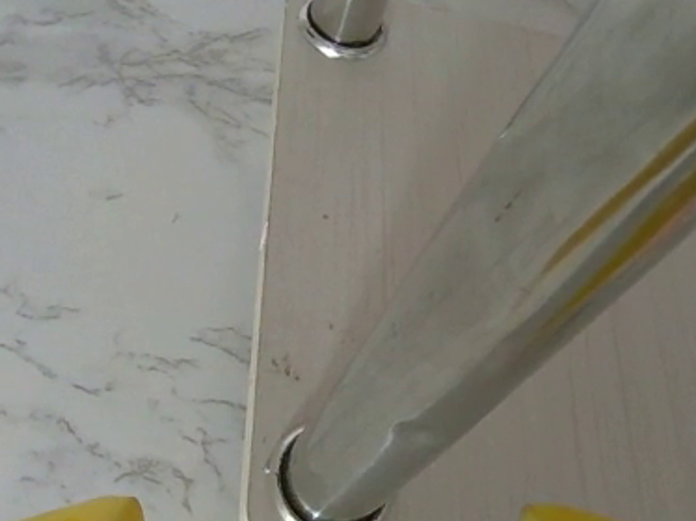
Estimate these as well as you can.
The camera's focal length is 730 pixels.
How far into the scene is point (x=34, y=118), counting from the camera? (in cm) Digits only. 28.8
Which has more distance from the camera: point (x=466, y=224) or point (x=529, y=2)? point (x=529, y=2)
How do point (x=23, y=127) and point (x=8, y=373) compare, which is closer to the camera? point (x=8, y=373)
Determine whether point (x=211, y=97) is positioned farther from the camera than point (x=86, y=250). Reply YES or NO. YES
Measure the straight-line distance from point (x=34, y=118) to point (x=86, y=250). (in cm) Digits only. 6.4
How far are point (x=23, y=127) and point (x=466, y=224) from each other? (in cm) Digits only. 24.8
